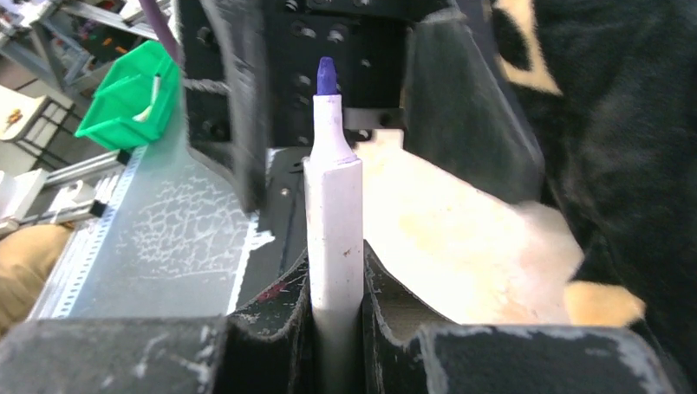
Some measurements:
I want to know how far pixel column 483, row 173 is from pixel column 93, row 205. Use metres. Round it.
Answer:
0.79 metres
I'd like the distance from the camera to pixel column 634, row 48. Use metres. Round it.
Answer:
0.19 metres
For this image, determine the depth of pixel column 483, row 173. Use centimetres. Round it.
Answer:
10 centimetres
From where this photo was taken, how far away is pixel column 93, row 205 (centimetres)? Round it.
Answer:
70 centimetres
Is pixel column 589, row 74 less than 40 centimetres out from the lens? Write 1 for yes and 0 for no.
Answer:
1
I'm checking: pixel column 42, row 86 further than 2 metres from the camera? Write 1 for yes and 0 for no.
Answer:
1
